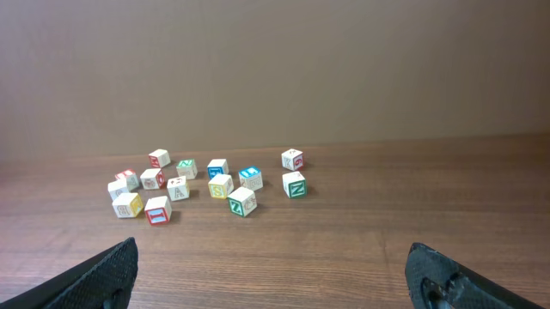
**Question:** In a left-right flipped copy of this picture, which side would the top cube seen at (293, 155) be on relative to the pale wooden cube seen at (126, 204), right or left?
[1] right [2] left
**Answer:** [2] left

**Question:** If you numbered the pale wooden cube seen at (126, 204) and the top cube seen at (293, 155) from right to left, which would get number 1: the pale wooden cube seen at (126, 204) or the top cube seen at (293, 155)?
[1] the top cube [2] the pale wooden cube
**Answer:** [1] the top cube

